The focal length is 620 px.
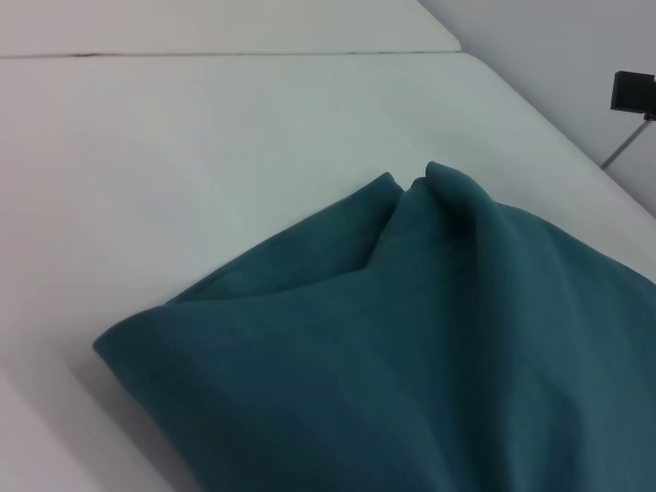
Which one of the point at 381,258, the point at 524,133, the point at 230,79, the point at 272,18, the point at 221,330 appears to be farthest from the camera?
the point at 524,133

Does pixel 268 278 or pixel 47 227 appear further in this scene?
pixel 268 278

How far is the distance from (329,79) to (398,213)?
163 millimetres

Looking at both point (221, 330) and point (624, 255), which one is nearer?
point (221, 330)

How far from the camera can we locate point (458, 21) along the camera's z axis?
0.70 meters

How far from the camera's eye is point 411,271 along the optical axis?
0.32 m

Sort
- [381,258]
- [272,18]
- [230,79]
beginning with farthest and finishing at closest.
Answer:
[272,18] > [230,79] > [381,258]

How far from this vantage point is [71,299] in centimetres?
23.2

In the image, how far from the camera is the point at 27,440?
0.624ft

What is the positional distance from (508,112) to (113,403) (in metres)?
0.51

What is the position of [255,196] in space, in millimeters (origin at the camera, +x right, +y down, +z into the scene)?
(-34, -28, 328)

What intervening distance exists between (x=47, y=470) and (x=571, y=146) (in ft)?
1.93

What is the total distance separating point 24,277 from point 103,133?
0.10 m

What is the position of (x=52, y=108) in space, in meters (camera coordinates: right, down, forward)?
(-0.126, -0.067, 0.296)

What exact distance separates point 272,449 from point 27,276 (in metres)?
0.11

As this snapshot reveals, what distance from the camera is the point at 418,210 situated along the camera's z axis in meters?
0.35

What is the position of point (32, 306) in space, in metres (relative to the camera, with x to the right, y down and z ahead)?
(-0.102, 0.020, 0.222)

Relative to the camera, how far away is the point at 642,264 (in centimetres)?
52.3

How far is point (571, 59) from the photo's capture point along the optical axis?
636 millimetres

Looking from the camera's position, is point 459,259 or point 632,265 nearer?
point 459,259

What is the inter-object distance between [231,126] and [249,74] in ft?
0.22

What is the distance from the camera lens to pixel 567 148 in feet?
2.07

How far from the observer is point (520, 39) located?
66.3 cm
